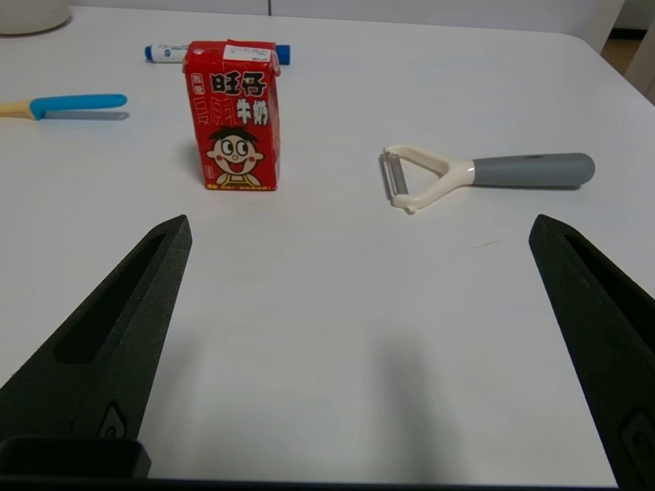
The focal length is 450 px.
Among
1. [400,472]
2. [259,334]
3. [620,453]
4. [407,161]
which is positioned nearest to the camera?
[620,453]

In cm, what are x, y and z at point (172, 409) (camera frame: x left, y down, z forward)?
(7.0, 7.4, 19.7)

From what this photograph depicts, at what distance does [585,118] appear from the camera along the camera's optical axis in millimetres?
436

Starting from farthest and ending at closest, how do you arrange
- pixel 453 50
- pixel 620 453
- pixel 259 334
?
pixel 453 50, pixel 259 334, pixel 620 453

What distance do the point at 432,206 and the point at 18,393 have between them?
28.0 cm

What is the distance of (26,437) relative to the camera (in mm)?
64

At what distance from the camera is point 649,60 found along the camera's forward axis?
1365mm

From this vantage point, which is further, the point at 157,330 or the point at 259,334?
the point at 259,334

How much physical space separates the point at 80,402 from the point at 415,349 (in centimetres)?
17.9

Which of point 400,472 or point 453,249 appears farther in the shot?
point 453,249

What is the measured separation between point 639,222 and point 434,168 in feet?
0.49

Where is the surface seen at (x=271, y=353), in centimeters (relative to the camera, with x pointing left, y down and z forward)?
(2.8, 5.4, 22.2)

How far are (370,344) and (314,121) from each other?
243mm

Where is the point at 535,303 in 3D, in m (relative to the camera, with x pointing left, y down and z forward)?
(-0.118, 0.033, 0.254)

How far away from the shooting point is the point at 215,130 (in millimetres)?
291

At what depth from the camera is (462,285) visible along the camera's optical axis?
263 millimetres

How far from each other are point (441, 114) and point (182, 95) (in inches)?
9.79

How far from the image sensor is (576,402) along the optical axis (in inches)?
8.25

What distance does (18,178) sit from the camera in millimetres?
318

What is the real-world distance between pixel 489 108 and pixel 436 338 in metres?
0.30

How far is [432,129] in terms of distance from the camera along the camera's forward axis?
40.4cm

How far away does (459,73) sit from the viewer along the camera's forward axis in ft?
1.66

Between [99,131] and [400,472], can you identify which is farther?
[99,131]
